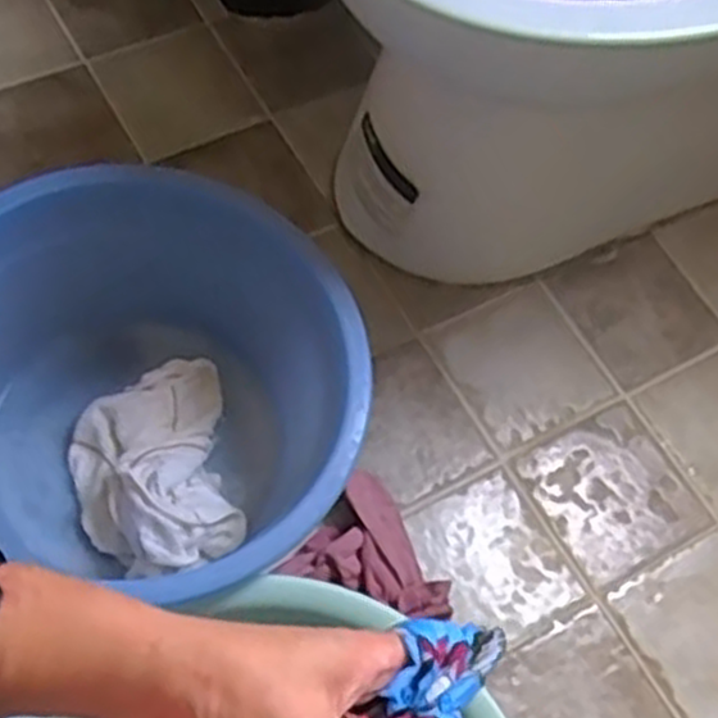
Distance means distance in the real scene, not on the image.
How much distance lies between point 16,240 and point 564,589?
572 mm

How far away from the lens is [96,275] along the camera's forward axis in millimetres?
827

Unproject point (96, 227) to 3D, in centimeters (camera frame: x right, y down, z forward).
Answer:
(-22.1, -10.9, 80.2)

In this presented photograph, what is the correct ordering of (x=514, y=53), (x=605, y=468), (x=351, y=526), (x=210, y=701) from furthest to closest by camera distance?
(x=605, y=468) > (x=351, y=526) > (x=514, y=53) > (x=210, y=701)

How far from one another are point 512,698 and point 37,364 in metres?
0.508

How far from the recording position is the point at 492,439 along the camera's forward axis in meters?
0.941

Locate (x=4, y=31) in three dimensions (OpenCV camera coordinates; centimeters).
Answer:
(-40.2, -36.9, 108.8)

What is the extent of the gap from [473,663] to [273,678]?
10.8cm

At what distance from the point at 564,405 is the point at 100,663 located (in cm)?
70.7

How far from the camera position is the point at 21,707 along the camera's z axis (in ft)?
1.056

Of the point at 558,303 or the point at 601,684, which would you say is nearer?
the point at 601,684

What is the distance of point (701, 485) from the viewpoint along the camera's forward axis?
3.116 ft

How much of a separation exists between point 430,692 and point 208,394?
55.0cm

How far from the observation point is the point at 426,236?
96.1cm

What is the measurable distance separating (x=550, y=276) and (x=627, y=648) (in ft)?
1.276

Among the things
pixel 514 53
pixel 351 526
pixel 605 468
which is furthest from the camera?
pixel 605 468

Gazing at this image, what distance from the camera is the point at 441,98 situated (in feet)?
2.651

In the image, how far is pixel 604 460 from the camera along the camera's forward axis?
37.53 inches

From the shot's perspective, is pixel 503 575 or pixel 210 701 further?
pixel 503 575

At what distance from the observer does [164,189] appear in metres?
0.807

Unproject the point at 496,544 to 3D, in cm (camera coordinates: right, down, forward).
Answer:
(12.8, 17.4, 89.6)

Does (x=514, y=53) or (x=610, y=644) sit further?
(x=610, y=644)

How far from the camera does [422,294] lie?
1.010m
